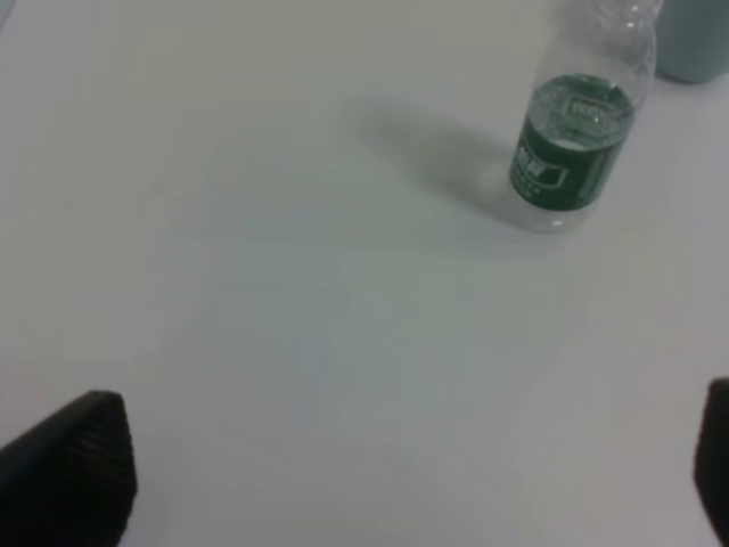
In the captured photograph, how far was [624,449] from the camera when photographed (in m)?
0.342

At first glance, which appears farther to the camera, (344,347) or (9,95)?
(9,95)

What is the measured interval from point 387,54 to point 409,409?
293 mm

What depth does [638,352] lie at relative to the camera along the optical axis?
376mm

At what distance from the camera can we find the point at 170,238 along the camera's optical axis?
0.409 metres

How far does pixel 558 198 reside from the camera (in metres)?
0.386

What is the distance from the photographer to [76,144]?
0.452 meters

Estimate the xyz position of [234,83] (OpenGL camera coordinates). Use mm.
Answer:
(-98, 139, -495)

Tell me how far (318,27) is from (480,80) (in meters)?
0.134

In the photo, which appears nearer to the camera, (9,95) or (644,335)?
(644,335)

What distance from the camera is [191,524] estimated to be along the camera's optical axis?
12.10 inches

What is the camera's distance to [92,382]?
34.8 centimetres

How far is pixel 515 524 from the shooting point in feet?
1.037

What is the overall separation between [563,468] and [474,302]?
0.335 feet

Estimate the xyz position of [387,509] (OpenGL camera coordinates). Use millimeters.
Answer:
(8, -106, -317)

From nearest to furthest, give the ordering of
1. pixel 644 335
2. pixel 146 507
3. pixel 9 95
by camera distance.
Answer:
pixel 146 507, pixel 644 335, pixel 9 95

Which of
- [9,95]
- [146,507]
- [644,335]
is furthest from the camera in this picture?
[9,95]

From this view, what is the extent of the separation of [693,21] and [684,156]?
9.3 centimetres

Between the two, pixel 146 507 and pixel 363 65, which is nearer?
pixel 146 507

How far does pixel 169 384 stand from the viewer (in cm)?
35.0

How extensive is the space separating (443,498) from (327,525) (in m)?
0.055

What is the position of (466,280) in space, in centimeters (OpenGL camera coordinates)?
(5.5, -0.2, -39.9)

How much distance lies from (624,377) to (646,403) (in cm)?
1.7
